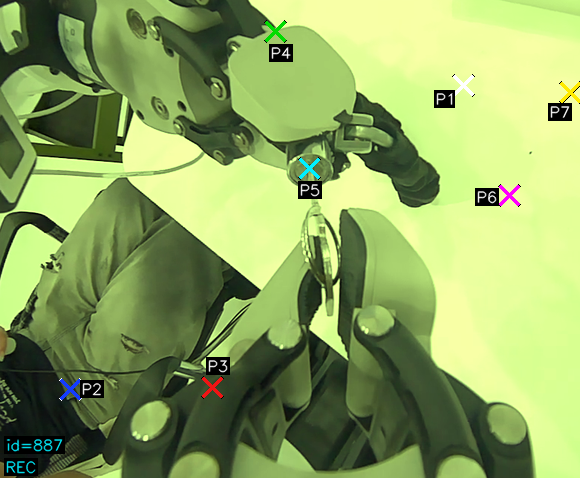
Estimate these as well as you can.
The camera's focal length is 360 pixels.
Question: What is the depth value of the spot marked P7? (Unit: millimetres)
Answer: 284 millimeters

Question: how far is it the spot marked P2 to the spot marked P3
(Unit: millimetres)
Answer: 891 millimeters

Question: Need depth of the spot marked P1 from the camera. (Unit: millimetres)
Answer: 337 millimeters

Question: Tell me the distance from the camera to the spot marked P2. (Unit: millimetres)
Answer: 790 millimeters

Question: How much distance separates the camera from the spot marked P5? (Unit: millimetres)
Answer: 145 millimeters

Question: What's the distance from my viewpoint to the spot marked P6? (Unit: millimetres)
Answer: 321 millimeters

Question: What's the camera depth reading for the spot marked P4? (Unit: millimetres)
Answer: 146 millimeters

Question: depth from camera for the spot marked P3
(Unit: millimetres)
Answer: 75 millimeters

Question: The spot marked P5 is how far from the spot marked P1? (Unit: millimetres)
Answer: 286 millimeters

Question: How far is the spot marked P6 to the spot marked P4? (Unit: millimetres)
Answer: 287 millimeters

